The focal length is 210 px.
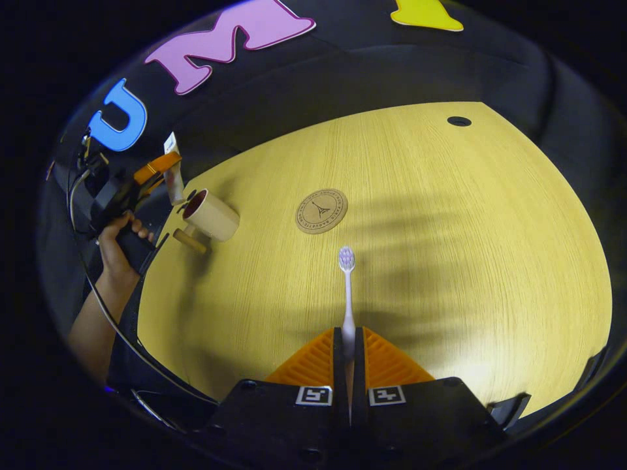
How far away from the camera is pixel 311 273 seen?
0.926 feet

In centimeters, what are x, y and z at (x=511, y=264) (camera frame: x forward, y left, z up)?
(16.5, -23.3, -3.9)

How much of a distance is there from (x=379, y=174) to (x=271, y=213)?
21.0 cm

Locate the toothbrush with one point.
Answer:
(347, 287)

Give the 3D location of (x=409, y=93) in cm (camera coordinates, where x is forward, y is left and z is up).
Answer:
(37.1, -22.1, 41.0)

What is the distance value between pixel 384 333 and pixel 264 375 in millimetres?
183

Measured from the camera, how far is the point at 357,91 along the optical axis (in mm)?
391

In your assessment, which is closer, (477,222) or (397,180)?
(477,222)

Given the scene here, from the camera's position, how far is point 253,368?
0.784 feet

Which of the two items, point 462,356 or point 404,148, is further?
point 404,148

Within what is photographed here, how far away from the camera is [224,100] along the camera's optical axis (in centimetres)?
39.8

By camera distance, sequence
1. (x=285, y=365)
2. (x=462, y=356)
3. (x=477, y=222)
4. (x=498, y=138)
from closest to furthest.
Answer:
(x=285, y=365) < (x=462, y=356) < (x=477, y=222) < (x=498, y=138)

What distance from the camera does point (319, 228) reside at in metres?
0.317

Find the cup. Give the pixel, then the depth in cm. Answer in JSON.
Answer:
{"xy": [211, 214], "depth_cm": 35.6}

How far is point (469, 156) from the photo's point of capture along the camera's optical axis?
0.266 metres

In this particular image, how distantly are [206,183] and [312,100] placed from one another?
17.74 inches

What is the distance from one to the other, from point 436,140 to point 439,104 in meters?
0.219

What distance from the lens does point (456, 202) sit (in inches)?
9.46

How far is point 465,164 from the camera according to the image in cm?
26.3

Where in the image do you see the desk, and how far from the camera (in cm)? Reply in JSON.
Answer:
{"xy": [443, 261], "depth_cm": 21.1}
